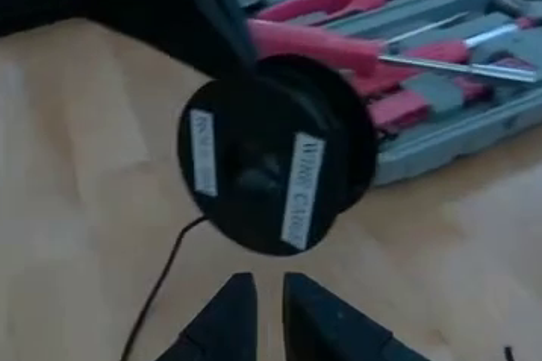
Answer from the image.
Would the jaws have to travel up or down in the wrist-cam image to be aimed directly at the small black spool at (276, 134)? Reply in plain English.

Aiming the end effector at the small black spool at (276, 134) requires, in the camera image, a move up.

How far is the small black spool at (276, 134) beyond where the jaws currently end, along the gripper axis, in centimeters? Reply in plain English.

Depth-wise, along the approach, the small black spool at (276, 134) lies in front of the fingers by 5.9 cm.

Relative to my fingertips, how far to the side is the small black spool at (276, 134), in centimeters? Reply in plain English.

I need to move sideways to line up with the small black spool at (276, 134), and the move is 0.7 cm to the right.

